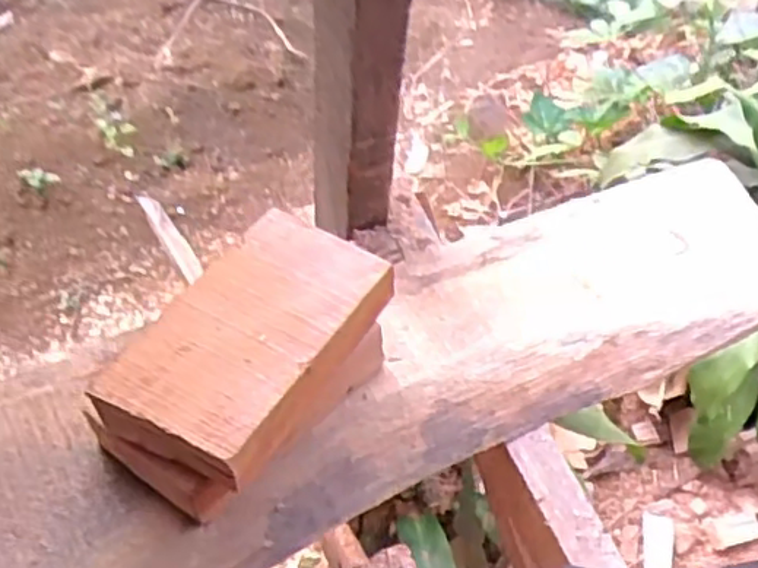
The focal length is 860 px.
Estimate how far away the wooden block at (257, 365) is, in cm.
49.9
